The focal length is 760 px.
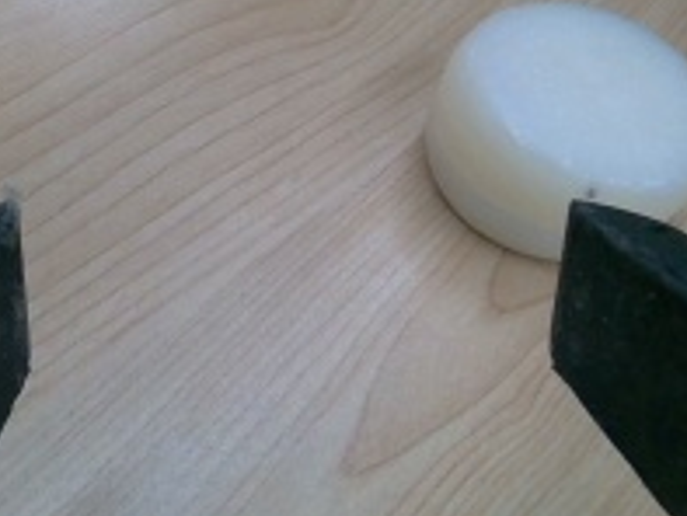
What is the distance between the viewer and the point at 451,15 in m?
0.249

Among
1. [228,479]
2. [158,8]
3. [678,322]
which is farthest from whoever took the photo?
[158,8]

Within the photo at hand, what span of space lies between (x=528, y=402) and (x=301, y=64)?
113mm

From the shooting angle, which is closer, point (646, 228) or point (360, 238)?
point (646, 228)

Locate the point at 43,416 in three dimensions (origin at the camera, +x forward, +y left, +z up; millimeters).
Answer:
(155, 64, -34)

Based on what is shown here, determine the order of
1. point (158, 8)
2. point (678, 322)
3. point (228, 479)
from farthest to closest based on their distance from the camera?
point (158, 8)
point (228, 479)
point (678, 322)

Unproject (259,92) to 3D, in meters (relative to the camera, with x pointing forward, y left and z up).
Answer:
(0.215, 0.024, 0.048)

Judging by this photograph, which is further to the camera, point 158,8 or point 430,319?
point 158,8

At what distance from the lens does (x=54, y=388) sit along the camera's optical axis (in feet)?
0.520

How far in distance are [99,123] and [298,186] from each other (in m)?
0.057

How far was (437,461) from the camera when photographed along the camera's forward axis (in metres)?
0.170

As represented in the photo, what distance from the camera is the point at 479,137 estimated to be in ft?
0.596

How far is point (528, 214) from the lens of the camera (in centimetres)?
18.5

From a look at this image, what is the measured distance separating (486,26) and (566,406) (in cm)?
9.4

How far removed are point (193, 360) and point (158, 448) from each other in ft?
0.069

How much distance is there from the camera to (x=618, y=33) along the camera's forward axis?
0.200 metres

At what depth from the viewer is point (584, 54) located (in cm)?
19.3

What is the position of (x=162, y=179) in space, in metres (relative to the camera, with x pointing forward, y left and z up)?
(0.192, 0.047, 0.020)

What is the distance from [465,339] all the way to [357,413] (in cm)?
3.3

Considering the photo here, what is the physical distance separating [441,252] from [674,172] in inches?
2.15

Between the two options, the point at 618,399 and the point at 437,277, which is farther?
the point at 437,277

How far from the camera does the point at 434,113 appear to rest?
0.642 feet

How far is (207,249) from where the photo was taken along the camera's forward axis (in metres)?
0.184
